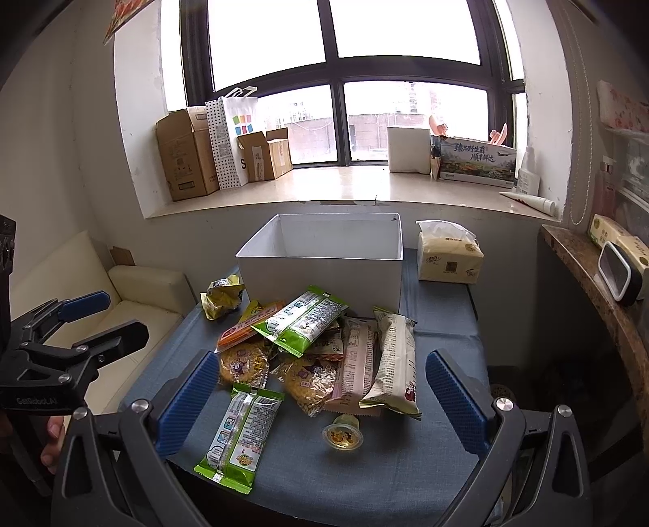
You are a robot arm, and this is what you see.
Depth to the spot at [229, 325], please. Measure in inches.
17.9
What's the distance to the spot at [487, 169] from the camera position in inches?
26.3
The spot at [518, 245] vs the spot at [232, 453], which is nearer the lens?
spot at [232, 453]
What's the distance to the spot at [278, 243] from the camera position in inches?
23.6
From this vantage point, how far off is the spot at [476, 336] in inches?
14.1
Calculate the distance from the spot at [232, 453] to the spot at [312, 338]. Measure in inches.
7.2
